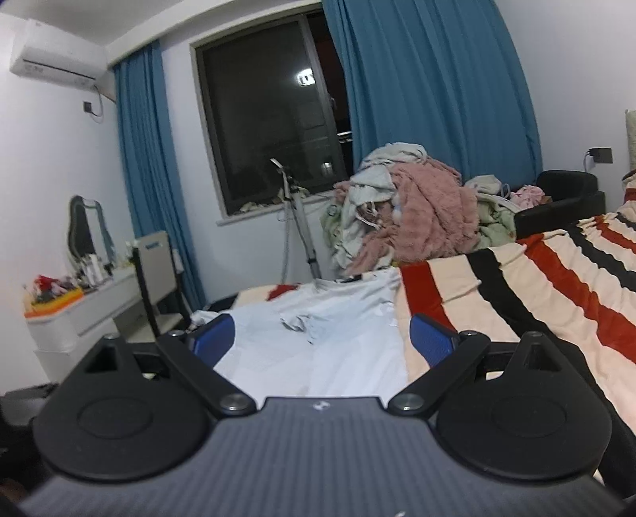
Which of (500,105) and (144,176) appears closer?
(500,105)

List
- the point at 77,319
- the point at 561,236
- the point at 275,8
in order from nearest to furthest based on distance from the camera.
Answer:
the point at 561,236 < the point at 77,319 < the point at 275,8

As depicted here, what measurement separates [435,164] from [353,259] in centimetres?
70.6

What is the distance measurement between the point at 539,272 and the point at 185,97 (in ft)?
7.64

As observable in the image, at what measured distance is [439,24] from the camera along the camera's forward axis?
4.986 feet

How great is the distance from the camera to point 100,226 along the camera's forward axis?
1.54m

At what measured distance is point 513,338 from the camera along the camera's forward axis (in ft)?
1.51

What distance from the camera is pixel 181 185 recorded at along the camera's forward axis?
1.97m

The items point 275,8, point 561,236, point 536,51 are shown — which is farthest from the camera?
point 275,8

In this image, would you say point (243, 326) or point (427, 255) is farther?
point (427, 255)

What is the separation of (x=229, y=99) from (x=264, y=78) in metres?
0.30

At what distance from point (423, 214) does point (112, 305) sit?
5.164ft

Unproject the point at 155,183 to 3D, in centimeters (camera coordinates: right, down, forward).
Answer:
(-121.5, -45.7, 185.3)

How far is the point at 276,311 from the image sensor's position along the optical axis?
2.509 feet

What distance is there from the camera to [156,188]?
73.13 inches

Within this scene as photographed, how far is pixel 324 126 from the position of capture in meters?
1.94

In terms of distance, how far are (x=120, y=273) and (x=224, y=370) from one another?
132.3 cm

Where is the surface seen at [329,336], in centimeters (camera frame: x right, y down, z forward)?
(1.3, 19.5, 62.1)

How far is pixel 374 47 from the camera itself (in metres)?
1.61

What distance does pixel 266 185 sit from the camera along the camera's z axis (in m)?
2.04

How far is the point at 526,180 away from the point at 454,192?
3.095 ft

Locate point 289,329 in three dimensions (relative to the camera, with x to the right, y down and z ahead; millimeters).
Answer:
(-82, 198, 686)

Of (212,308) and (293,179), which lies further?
(293,179)
